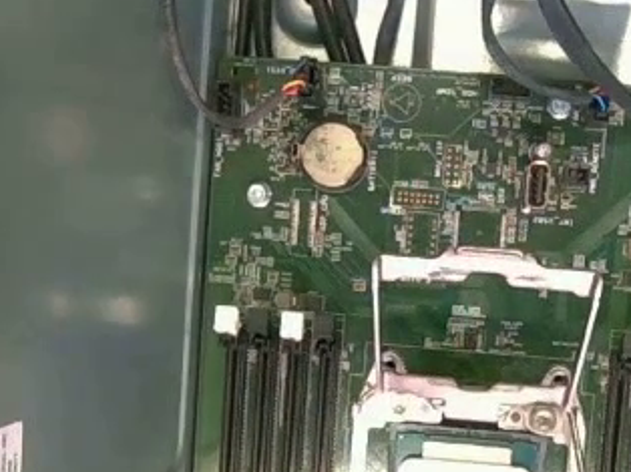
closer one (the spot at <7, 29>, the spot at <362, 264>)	The spot at <7, 29>
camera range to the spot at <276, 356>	26.3cm
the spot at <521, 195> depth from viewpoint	25.4cm
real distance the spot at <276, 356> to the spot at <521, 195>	9.5cm
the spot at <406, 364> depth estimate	26.0cm
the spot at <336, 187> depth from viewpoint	26.0cm
